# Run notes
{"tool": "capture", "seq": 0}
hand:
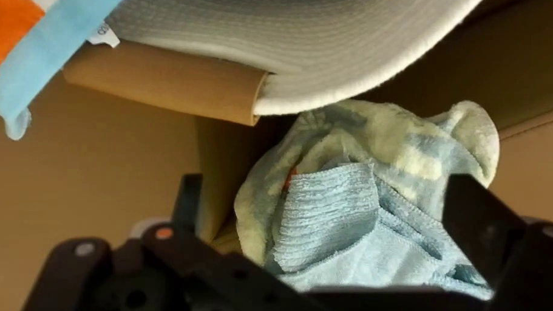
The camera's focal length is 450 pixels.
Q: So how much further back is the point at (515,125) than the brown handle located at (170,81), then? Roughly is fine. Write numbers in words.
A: ninety-one millimetres
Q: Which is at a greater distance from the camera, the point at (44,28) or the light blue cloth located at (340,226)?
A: the light blue cloth located at (340,226)
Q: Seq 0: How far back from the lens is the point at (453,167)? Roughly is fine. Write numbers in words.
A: three hundred forty-two millimetres
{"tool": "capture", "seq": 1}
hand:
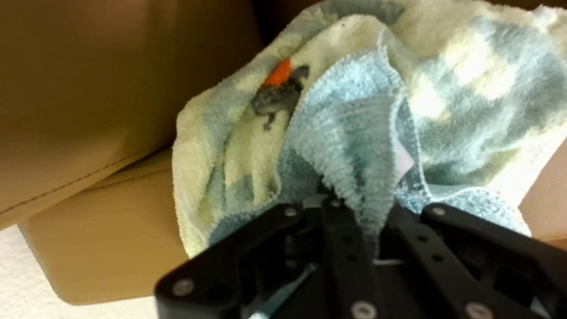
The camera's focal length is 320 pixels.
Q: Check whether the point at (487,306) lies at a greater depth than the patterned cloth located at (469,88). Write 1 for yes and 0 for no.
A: 0
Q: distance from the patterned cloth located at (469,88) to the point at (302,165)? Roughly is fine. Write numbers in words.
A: eighty-one millimetres
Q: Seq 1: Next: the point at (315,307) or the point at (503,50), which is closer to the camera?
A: the point at (315,307)
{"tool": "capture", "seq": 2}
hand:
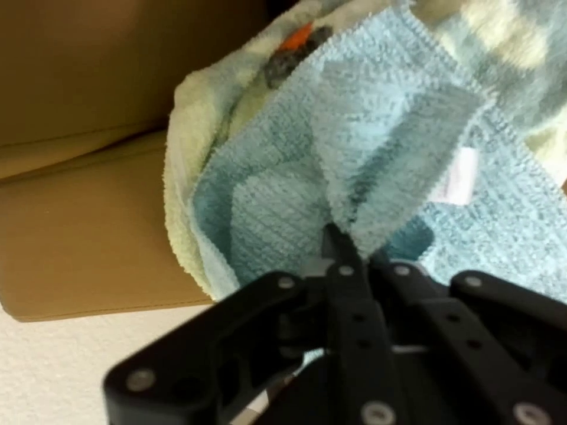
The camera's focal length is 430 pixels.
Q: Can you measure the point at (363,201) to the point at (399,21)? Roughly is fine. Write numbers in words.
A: seventy-two millimetres
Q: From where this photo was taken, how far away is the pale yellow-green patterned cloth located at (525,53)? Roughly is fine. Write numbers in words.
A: one hundred eighty-one millimetres
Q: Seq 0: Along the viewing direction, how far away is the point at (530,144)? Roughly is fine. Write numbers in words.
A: three hundred thirty-eight millimetres
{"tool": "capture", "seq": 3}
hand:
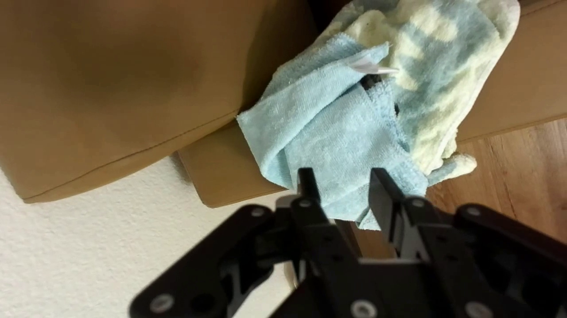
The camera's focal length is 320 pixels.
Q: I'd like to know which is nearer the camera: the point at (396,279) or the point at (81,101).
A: the point at (396,279)
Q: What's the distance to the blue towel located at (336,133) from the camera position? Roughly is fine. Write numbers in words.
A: two hundred eighty-two millimetres
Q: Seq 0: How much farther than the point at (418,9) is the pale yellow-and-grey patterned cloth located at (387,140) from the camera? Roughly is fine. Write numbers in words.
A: one hundred sixteen millimetres
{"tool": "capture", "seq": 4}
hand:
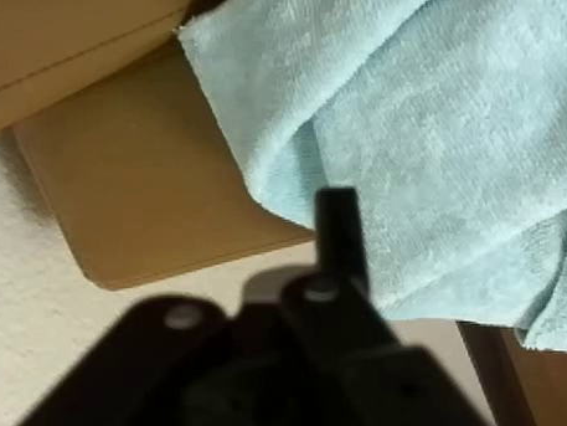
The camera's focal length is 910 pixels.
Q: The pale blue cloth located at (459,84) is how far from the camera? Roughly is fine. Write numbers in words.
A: two hundred seventy-six millimetres
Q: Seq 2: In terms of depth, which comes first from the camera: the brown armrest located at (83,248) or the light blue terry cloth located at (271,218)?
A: the light blue terry cloth
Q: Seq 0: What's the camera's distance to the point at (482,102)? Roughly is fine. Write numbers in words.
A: three hundred seventy-three millimetres
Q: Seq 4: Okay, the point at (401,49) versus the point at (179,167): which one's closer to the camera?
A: the point at (401,49)
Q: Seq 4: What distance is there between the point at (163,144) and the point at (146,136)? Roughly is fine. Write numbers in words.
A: eight millimetres
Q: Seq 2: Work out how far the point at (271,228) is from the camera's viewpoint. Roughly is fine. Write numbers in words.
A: one hundred seventy-six millimetres
